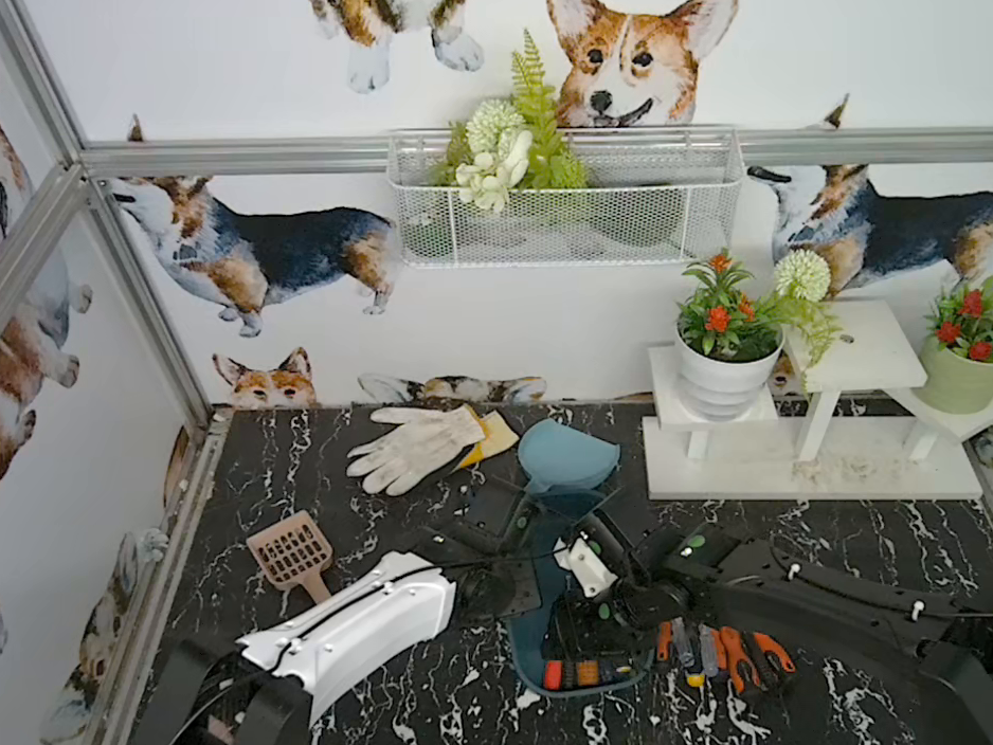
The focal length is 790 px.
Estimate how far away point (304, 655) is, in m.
0.507
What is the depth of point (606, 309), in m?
1.131
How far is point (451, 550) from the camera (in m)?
0.663
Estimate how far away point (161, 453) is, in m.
1.196
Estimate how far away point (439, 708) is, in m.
0.925
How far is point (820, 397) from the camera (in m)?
1.058
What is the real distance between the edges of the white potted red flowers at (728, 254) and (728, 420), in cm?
20.3
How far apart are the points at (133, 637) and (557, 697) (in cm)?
56.9
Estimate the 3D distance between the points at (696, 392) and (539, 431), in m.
0.308
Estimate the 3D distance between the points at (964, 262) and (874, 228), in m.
0.150
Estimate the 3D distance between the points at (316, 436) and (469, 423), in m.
0.236
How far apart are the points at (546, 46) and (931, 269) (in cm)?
61.7
